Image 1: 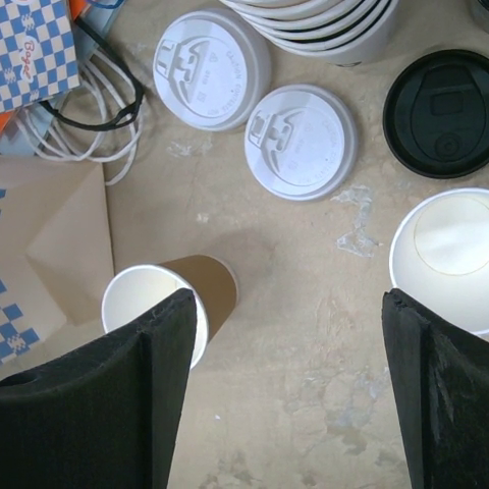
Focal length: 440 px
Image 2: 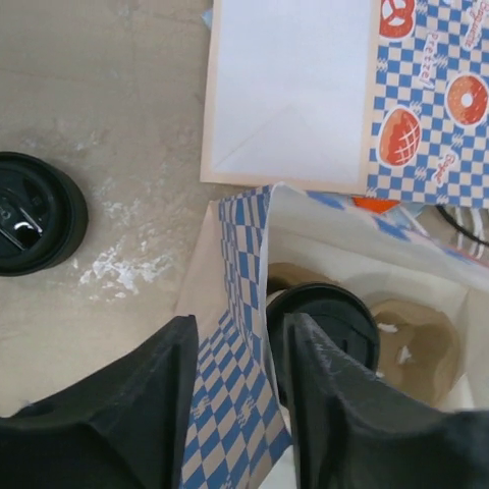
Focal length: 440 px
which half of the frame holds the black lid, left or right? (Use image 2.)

left

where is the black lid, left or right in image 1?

right

